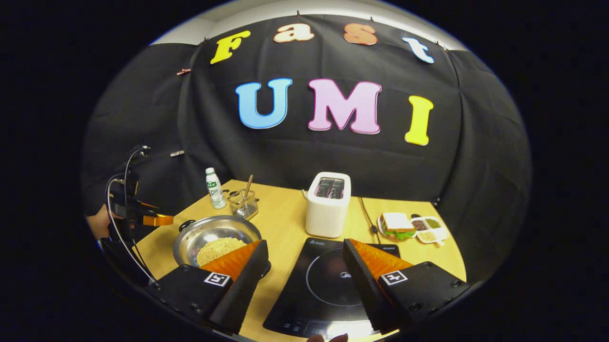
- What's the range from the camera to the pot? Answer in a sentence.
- I'd estimate 374 mm.
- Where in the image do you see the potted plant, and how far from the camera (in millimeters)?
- I can't answer that: there isn't a potted plant in the photo.
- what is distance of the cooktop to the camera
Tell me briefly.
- Approximately 251 mm.
